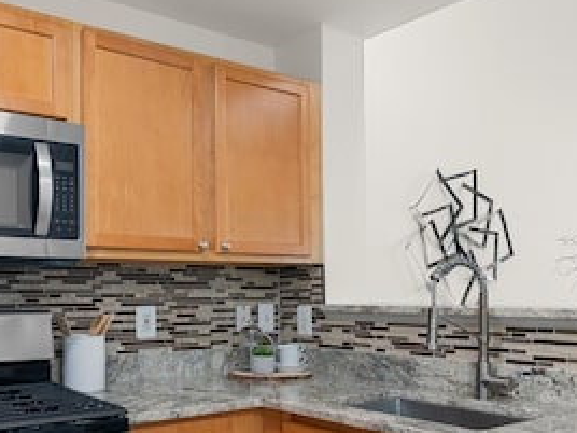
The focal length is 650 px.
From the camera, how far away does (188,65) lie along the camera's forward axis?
7.53 feet

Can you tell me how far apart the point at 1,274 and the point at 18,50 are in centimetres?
71

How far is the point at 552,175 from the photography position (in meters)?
4.64

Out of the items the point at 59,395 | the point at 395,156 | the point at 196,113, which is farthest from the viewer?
the point at 395,156

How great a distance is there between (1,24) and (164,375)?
1.33 meters

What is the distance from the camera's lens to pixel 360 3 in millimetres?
2615

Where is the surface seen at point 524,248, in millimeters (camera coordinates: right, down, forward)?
(1472, 231, 4417)

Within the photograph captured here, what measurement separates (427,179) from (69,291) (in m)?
2.57

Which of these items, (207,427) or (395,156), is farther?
(395,156)

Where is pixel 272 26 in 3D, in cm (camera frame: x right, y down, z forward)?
(-8, -76, 277)

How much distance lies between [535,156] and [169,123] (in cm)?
306

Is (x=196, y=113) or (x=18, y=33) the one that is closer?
(x=18, y=33)

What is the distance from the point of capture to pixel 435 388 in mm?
2220

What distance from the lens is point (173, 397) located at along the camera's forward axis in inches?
76.5

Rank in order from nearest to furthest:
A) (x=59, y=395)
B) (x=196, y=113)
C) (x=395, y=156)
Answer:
1. (x=59, y=395)
2. (x=196, y=113)
3. (x=395, y=156)

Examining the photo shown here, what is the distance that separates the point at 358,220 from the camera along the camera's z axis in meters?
2.81

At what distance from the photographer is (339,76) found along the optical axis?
9.24 feet

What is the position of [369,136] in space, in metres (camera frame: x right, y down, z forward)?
(0.46, -0.46, 4.09)

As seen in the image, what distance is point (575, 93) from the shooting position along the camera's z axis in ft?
16.1

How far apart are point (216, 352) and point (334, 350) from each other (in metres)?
0.47

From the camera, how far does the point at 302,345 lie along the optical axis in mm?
2623

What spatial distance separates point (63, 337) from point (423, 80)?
289cm

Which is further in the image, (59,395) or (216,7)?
(216,7)
